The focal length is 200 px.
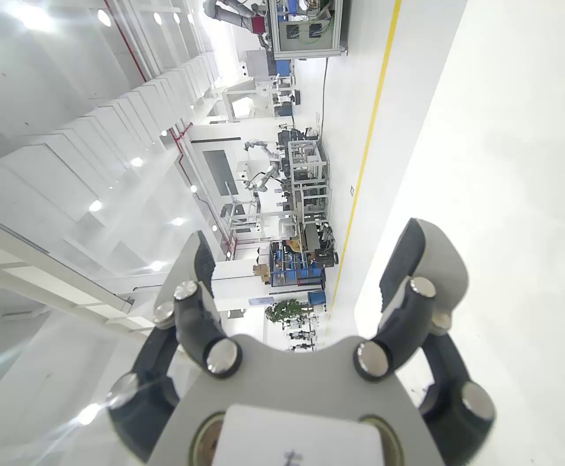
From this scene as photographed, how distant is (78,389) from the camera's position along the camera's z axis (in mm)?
4166

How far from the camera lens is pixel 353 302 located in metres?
3.243

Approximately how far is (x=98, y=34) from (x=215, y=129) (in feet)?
9.818

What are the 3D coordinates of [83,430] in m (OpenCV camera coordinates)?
(-4.392, 4.323, 3.889)

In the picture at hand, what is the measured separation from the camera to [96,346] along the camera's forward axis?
4571mm

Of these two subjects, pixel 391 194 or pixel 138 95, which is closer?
pixel 391 194

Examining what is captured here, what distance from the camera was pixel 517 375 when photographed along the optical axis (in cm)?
20.2

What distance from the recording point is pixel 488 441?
0.781 ft

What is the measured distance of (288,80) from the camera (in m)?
6.563

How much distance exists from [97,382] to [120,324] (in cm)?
122.2

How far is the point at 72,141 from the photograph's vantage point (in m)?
3.142

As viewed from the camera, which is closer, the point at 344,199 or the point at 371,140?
the point at 371,140

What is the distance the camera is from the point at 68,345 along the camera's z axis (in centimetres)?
413.6

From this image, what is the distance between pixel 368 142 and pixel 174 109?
520.5 centimetres

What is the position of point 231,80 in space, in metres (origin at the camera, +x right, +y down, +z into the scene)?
(-2.244, -4.520, 6.428)

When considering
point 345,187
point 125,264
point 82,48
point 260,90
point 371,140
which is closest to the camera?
point 371,140

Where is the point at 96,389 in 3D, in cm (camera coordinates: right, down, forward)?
(-464.3, 392.2, 444.4)

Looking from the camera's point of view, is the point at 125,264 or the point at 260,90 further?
the point at 260,90

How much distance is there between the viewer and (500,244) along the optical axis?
0.688 ft

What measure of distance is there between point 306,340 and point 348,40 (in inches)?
317.65

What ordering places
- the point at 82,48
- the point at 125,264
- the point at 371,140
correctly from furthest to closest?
1. the point at 125,264
2. the point at 82,48
3. the point at 371,140

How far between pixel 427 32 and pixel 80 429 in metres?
7.966

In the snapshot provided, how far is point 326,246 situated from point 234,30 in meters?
6.516
